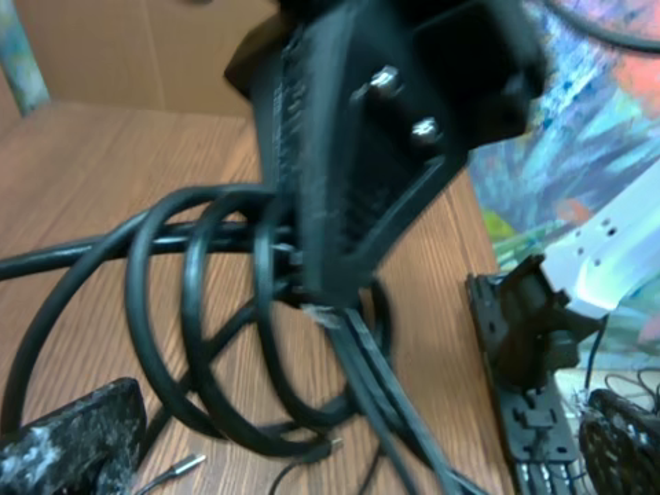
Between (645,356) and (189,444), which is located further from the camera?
(645,356)

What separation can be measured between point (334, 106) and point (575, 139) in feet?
3.166

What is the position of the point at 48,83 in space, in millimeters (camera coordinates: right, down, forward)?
(-518, -305, 871)

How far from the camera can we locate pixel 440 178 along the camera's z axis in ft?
0.473

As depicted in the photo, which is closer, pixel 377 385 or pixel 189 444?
pixel 377 385

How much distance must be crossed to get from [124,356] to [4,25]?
646 mm

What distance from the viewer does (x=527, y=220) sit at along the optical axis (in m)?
1.062

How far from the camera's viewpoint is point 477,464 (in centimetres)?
43.6

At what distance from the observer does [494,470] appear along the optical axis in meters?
0.430

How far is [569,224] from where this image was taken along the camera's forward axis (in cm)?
106.5

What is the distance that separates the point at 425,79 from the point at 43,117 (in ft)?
2.985

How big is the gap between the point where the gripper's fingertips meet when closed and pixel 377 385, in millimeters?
19

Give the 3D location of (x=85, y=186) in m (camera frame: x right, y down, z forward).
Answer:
(-0.370, -0.093, 0.714)

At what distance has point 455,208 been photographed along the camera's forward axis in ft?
2.408

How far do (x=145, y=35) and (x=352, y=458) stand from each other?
759mm

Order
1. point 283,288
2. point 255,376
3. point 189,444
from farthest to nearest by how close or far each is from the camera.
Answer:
point 255,376 → point 189,444 → point 283,288

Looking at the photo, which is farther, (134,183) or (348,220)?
(134,183)

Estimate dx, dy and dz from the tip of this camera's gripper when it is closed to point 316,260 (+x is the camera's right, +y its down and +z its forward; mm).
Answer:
(-11, -31, 15)

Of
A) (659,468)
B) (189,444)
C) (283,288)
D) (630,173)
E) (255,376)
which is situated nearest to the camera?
(659,468)

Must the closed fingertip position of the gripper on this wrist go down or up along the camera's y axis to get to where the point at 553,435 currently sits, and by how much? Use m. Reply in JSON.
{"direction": "down", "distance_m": 0.156}

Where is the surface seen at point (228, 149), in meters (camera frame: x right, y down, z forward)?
(-0.178, -0.175, 0.814)

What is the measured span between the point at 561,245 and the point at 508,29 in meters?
0.297

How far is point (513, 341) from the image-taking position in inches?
16.20

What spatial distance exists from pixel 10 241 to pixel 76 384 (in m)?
0.259

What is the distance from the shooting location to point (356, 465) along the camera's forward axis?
431 mm

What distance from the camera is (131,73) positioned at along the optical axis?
2.780ft

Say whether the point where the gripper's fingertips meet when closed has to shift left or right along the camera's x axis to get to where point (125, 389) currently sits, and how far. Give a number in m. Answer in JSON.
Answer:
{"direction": "left", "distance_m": 0.048}
